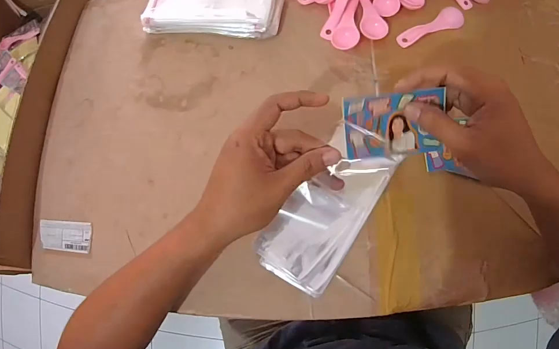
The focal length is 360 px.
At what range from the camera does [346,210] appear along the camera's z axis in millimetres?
369

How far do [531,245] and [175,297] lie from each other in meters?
0.41

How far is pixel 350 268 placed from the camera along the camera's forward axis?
1.175ft

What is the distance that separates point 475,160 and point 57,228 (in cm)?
47.7

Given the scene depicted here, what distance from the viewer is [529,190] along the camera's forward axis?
242mm

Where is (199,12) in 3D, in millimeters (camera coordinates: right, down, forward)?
(-108, -208, 420)

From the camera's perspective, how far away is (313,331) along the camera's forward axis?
0.48 meters

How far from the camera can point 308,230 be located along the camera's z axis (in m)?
0.37

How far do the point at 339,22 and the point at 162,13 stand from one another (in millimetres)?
238

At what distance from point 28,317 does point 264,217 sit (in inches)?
62.67

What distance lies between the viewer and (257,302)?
36.3 cm

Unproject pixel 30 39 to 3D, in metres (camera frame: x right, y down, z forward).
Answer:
(-0.568, -0.277, 0.609)

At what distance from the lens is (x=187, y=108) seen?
1.385 feet

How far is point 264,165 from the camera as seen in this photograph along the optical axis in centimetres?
29.4

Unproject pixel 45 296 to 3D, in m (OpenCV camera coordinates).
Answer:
(-1.039, 0.572, 1.269)

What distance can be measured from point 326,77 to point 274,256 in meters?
0.21

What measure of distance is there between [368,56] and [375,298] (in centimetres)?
28.6

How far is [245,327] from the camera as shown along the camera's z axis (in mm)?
546
